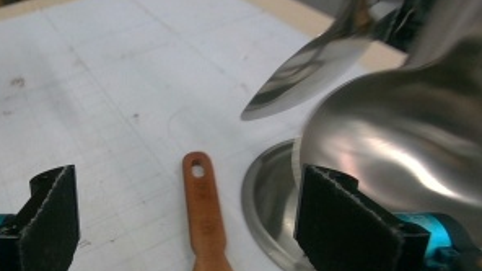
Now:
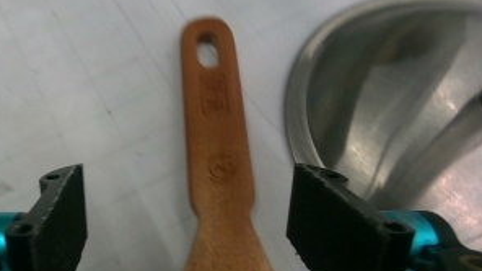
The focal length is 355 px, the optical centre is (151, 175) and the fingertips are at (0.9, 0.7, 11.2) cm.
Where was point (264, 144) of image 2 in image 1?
[230, 216]
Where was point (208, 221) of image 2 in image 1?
[201, 254]
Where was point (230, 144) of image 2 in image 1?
[211, 215]
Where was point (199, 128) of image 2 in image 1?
[194, 208]
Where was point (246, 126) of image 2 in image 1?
[220, 207]
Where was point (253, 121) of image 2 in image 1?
[224, 205]
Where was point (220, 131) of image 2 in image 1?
[206, 209]
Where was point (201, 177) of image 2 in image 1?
[196, 232]
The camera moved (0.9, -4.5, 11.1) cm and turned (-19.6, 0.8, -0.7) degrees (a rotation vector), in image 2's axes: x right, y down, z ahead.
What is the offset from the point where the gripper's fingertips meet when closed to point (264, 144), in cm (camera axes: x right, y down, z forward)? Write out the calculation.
In image 1: (230, 216)
Lens distortion: small
Without the rotation = (230, 216) rotated by (19.6, -0.8, 0.7) degrees = (226, 94)
Parallax in y = 94 - 144 = -50 px
Pixels from centre = 94 - 175 = -81 px
Depth = (focal length * move down - pixels from centre * move ahead) / parallax = (355 * (-4.5) - (-81) * 11.1) / (-50) = (-1597.5 - (-899.1)) / (-50) = -698.4 / (-50) = 14.0 cm
Right of the camera = (x - centre x) * depth / focal length = (264 - 151) * 14.0 / 355 = 4.5 cm
Down from the camera = (y - centre y) * depth / focal length = (144 - 175) * 14.0 / 355 = -1.2 cm
Offset = (right, down, depth) - fingertips = (4.5, -1.2, 14.0) - (0.9, 0.7, 11.2) = (3.6, -1.9, 2.8) cm
Between the fingers? no
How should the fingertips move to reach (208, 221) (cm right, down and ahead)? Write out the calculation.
In image 1: (201, 254)
Lens distortion: small
Without the rotation = (201, 254) rotated by (19.6, -0.8, 0.7) degrees = (195, 132)
Parallax in y = 132 - 221 = -89 px
Pixels from centre = 132 - 175 = -43 px
Depth = (focal length * move down - pixels from centre * move ahead) / parallax = (355 * (-4.5) - (-43) * 11.1) / (-89) = (-1597.5 - (-477.3)) / (-89) = -1120.2 / (-89) = 12.6 cm
Right of the camera = (x - centre x) * depth / focal length = (208 - 151) * 12.6 / 355 = 2.0 cm
Down from the camera = (y - centre y) * depth / focal length = (221 - 175) * 12.6 / 355 = 1.6 cm
Offset = (right, down, depth) - fingertips = (2.0, 1.6, 12.6) - (0.9, 0.7, 11.2) = (1.1, 0.9, 1.4) cm
Between the fingers? maybe
